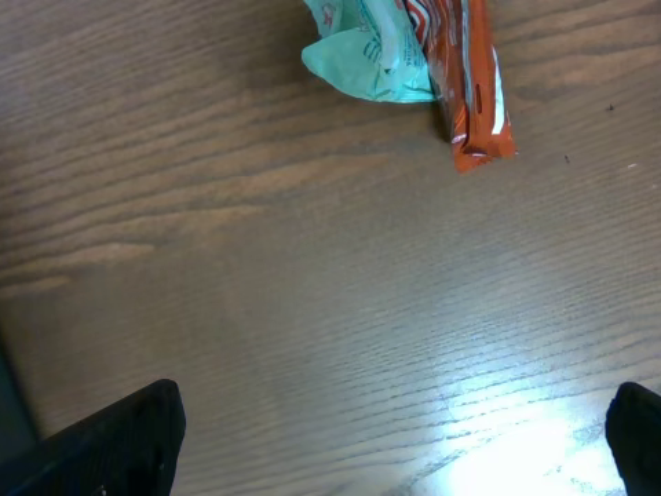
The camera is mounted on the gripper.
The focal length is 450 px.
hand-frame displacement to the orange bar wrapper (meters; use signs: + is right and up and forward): +0.04, +0.06, +0.18
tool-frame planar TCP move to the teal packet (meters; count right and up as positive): -0.01, +0.06
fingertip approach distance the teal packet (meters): 0.17
